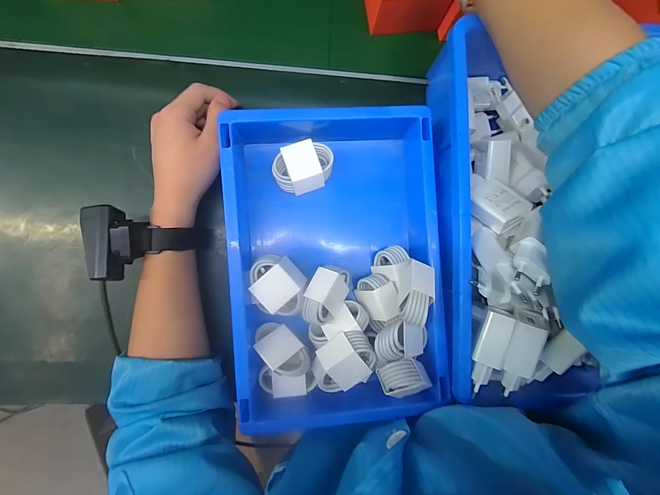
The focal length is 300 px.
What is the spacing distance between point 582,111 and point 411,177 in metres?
0.165

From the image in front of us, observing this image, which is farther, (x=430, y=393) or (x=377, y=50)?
(x=377, y=50)

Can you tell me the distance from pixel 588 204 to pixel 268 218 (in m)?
0.278

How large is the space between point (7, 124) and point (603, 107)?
0.542 m

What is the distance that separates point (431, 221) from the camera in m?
0.301

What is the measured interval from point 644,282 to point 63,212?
501 mm

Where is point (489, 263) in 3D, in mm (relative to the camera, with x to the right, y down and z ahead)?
(140, 14, 264)

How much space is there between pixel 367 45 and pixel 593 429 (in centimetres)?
45.9

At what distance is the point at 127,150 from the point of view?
13.57 inches

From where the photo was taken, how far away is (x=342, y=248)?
13.66 inches

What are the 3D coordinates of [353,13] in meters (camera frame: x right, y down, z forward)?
(0.029, -0.295, 0.378)

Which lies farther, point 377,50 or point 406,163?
point 377,50

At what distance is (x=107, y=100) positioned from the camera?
0.343 m

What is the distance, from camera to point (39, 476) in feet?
3.659

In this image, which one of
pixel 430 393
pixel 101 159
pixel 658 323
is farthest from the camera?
pixel 101 159

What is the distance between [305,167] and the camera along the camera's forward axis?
0.326 m

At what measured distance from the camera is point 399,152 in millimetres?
352

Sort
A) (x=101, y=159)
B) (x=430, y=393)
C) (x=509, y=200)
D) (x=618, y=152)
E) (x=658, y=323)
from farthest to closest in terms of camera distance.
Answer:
(x=101, y=159) → (x=430, y=393) → (x=509, y=200) → (x=618, y=152) → (x=658, y=323)

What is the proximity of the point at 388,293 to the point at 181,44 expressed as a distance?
44.5 centimetres

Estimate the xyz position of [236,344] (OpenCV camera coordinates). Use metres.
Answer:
(-0.089, 0.092, 0.284)

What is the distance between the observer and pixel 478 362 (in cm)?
26.8

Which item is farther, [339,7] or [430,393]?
[339,7]

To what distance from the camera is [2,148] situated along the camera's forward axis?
1.067 ft
